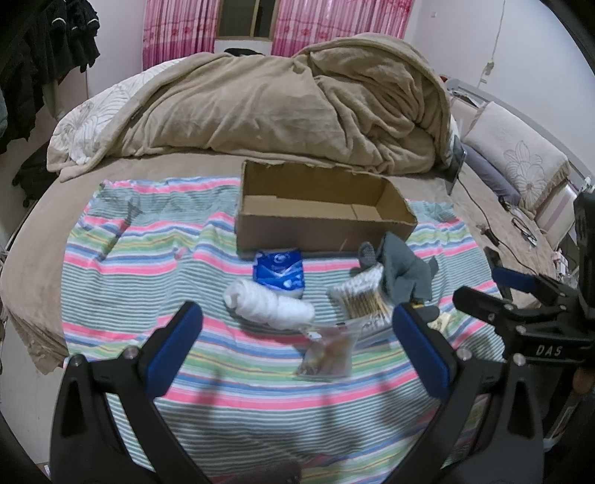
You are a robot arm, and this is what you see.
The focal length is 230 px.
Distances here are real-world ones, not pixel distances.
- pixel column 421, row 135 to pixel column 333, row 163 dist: 326 millimeters
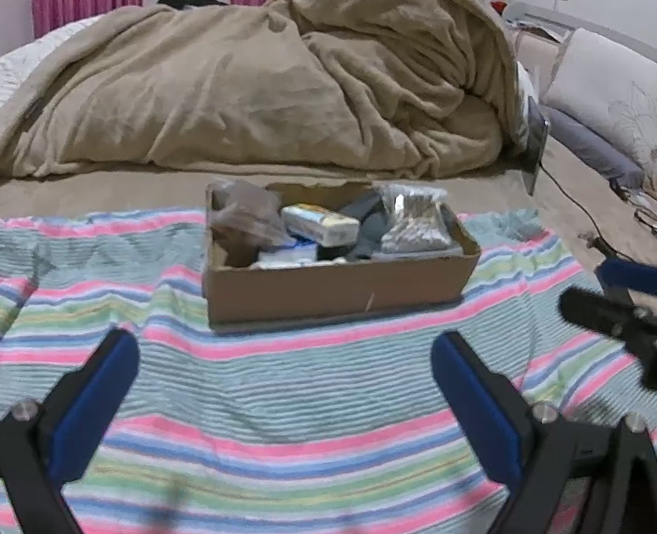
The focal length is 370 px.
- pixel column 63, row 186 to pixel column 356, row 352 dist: 478 millimeters
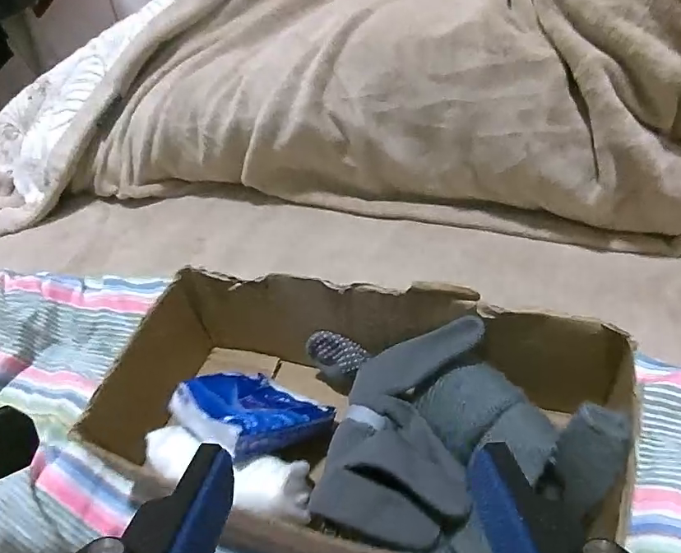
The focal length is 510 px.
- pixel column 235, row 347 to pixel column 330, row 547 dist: 177 millimeters
